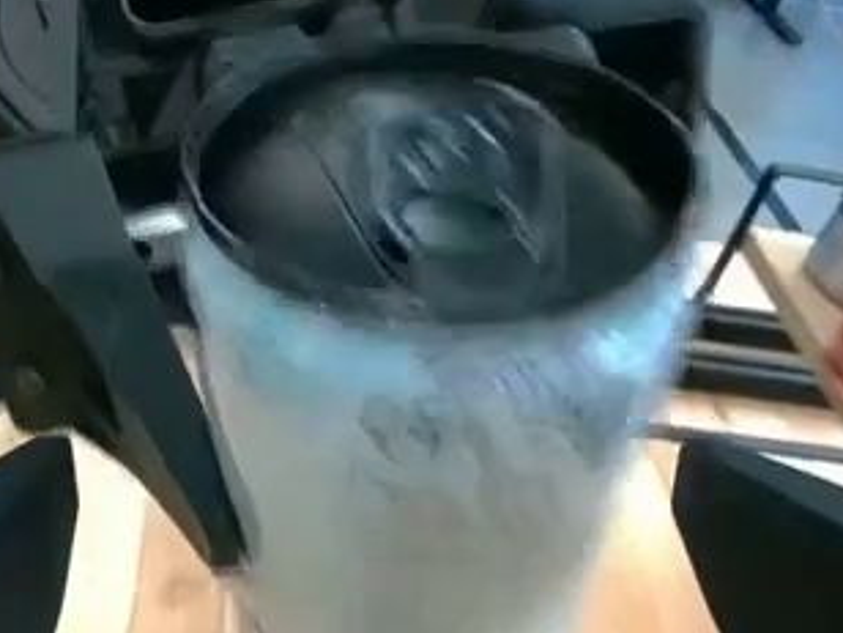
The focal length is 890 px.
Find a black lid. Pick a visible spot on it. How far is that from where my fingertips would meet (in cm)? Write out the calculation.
Where the fingertips would meet: pixel (399, 481), depth ≈ 10.9 cm
Black lid: pixel (439, 176), depth ≈ 9.8 cm
Ahead = object depth − fingertip depth = 9.8 − 10.9 = -1.1 cm
Right of the fingertips ≈ 0.3 cm
Down from the fingertips ≈ -3.5 cm
Total distance = √(ahead² + right² + down²) = √((-1.1)² + 0.3² + (-3.5)²) = 3.7 cm
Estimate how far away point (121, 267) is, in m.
0.142
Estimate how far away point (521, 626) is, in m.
0.111
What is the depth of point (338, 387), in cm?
8.7
